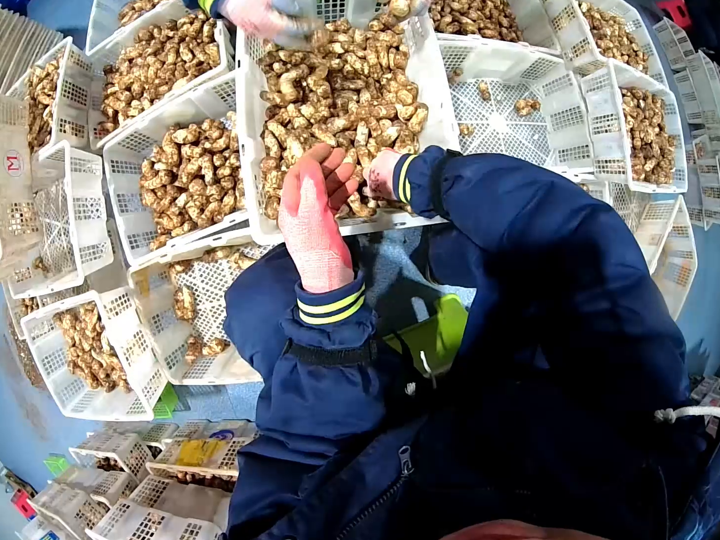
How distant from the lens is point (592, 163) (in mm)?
636

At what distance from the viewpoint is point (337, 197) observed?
0.33m

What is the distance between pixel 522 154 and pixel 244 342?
87.4 cm

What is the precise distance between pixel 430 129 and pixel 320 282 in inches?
15.25

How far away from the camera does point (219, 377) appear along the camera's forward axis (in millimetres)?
679

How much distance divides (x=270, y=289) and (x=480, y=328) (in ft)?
1.07

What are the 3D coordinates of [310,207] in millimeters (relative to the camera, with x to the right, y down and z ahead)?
(-43, -54, 260)

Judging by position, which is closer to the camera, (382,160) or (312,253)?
(312,253)

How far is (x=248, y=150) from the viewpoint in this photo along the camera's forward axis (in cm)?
43.1

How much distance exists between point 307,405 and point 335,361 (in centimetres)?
5.2

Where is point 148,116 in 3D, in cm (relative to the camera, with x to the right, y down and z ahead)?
(-50.0, -36.5, 52.7)

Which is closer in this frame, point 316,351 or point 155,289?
point 316,351

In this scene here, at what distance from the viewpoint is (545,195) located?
0.24 metres

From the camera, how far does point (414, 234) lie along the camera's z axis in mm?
811

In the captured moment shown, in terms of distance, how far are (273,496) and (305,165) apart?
32.4cm

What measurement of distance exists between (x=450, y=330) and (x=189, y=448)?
0.77 metres

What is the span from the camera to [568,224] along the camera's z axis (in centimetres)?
22.3

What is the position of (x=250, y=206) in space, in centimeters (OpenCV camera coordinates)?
(-17.1, -9.9, 45.1)

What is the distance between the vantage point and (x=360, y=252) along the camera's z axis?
2.635 feet

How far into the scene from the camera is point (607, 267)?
0.18m

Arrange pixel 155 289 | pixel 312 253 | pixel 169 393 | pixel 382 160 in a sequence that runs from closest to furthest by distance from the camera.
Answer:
pixel 312 253 → pixel 382 160 → pixel 155 289 → pixel 169 393

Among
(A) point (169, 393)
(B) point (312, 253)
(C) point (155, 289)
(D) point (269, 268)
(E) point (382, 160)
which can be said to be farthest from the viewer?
(A) point (169, 393)

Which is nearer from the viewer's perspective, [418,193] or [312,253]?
[312,253]
